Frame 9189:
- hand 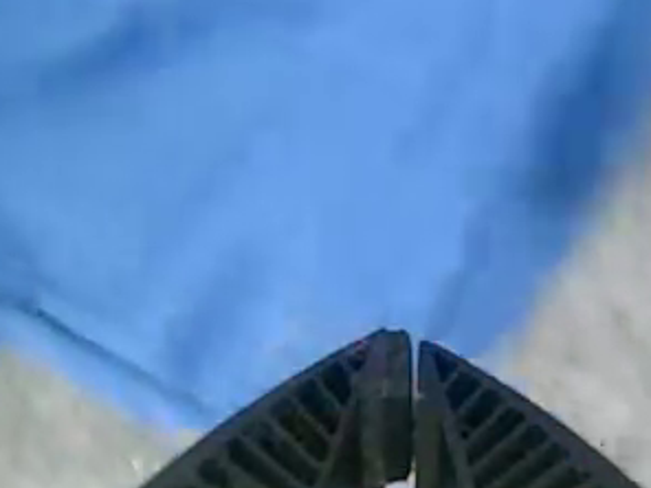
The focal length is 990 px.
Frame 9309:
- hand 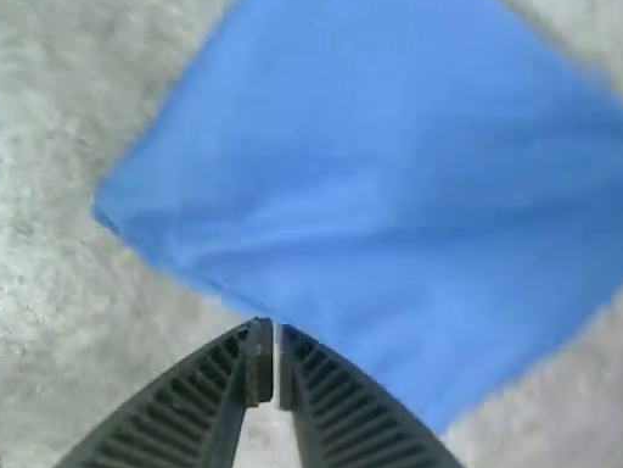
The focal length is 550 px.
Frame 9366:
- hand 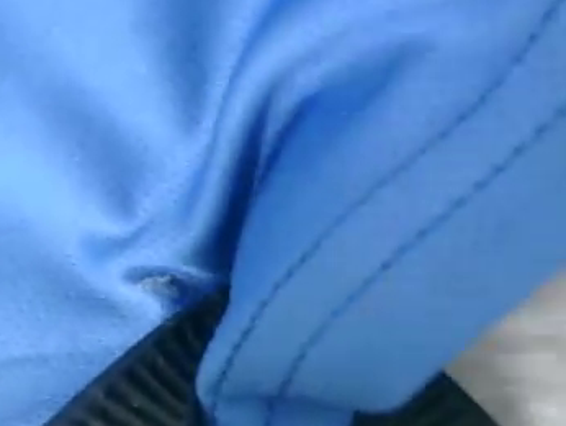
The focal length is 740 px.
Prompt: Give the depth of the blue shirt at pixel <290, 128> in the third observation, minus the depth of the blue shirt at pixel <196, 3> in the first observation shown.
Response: -7 centimetres

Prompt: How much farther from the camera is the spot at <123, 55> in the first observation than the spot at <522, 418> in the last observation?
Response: 5 centimetres

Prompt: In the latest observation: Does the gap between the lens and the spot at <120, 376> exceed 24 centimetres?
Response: no

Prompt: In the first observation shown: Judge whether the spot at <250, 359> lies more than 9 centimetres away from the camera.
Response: yes

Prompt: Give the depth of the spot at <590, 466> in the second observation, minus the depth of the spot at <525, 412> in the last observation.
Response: 11 centimetres

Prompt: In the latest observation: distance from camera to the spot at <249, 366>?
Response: approx. 11 centimetres

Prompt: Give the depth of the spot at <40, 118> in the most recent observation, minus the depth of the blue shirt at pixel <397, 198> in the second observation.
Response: -9 centimetres

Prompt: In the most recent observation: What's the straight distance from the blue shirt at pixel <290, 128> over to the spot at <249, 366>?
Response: approx. 4 centimetres

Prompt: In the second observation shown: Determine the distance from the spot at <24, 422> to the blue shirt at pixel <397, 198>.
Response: approx. 19 centimetres

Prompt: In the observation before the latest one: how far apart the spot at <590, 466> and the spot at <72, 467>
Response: approx. 24 centimetres

